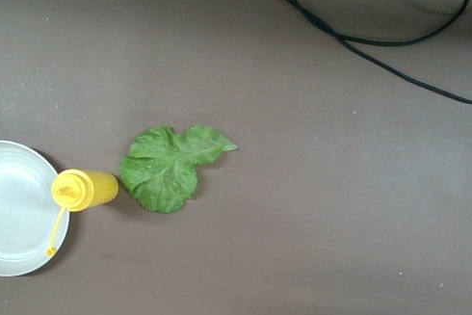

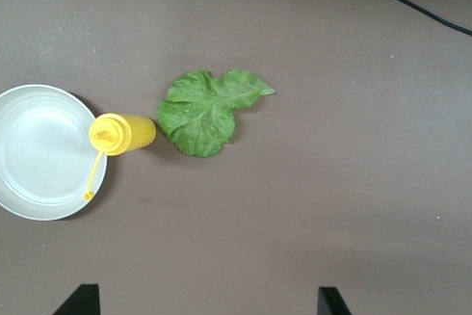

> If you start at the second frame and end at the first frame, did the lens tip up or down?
up
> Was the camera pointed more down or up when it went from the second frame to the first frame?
up
